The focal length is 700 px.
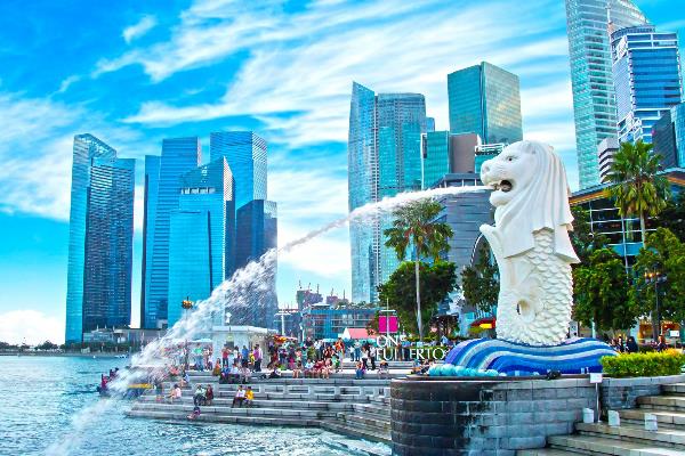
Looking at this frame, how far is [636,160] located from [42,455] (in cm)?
4121

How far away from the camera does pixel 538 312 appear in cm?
2172

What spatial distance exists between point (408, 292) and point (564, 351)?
45.7 meters

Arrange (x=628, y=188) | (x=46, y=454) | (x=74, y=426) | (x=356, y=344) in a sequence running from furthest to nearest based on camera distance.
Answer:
(x=356, y=344), (x=628, y=188), (x=74, y=426), (x=46, y=454)

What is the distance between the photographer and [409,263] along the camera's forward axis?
68562mm

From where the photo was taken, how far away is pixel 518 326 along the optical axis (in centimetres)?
2180

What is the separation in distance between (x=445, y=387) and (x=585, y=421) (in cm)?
361

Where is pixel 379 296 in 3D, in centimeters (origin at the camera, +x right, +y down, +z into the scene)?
(403, 750, 7638)

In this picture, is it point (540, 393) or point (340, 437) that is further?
point (340, 437)

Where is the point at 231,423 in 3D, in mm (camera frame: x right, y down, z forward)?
(-5022, 8833, 31719)

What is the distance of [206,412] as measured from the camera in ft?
109

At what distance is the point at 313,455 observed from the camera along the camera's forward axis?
22.8 meters

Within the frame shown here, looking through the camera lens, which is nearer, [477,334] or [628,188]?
[628,188]

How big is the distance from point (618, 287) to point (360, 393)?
24.1 m

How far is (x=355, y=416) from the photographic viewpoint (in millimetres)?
28453

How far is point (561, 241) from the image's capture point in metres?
22.1

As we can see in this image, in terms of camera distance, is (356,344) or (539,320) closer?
(539,320)

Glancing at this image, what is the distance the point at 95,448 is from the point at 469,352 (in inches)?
579

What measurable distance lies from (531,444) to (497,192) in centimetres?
895

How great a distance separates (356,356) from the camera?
50250mm

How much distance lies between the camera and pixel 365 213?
3175cm

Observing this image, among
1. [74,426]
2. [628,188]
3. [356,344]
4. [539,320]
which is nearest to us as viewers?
[539,320]

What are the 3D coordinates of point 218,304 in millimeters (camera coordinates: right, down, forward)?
(-6370, 3963, 36156)
